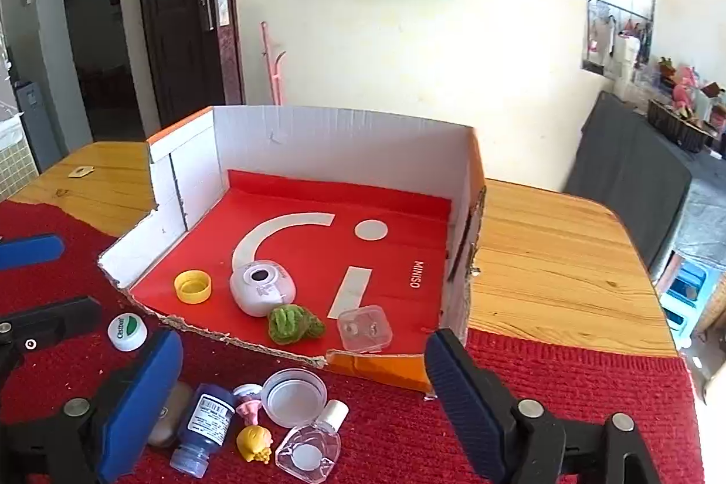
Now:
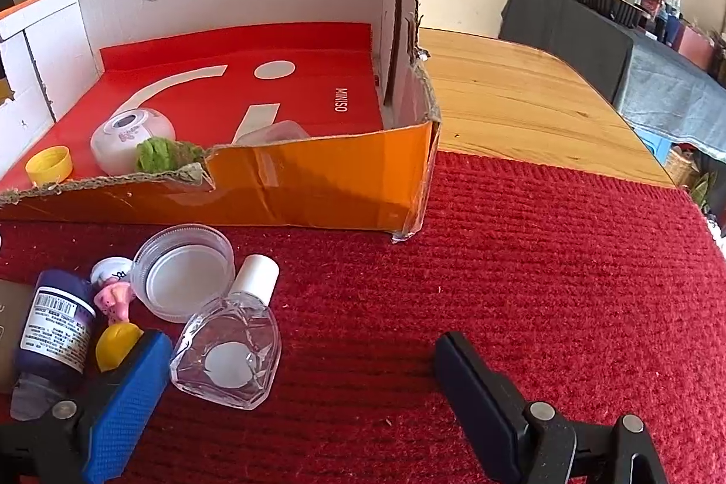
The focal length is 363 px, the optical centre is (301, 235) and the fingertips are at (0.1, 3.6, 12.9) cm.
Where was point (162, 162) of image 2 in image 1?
[291, 327]
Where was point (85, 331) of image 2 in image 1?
[228, 423]
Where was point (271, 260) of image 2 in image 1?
[345, 403]
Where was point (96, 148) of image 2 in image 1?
[236, 289]
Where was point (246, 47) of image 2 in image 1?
[350, 200]
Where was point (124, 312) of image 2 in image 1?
[254, 418]
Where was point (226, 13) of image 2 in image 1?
[337, 168]
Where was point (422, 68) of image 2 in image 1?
[470, 286]
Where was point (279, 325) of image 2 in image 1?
[343, 441]
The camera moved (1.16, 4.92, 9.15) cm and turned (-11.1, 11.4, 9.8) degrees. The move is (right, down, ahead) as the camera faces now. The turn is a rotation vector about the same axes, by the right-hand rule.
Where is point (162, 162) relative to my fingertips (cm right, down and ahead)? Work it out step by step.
In image 1: (291, 327)
Lens distortion: too large to triangulate
Depth by eye ≈ 14.1 cm
Right of the camera ≈ -5.8 cm
Down from the camera ≈ -3.0 cm
From the fingertips = (right, down, depth) − fingertips = (-5.8, -3.0, 14.1) − (0.1, 3.6, 12.9) = (-5.9, -6.6, 1.2) cm
Is that point where the fingertips would close? no
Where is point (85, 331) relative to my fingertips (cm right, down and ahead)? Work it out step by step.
In image 1: (228, 423)
Lens distortion: too large to triangulate
Depth by eye ≈ 11.0 cm
Right of the camera ≈ -7.7 cm
Down from the camera ≈ 3.4 cm
From the fingertips = (right, down, depth) − fingertips = (-7.7, 3.4, 11.0) − (0.1, 3.6, 12.9) = (-7.8, -0.2, -1.9) cm
Is that point where the fingertips would close? no
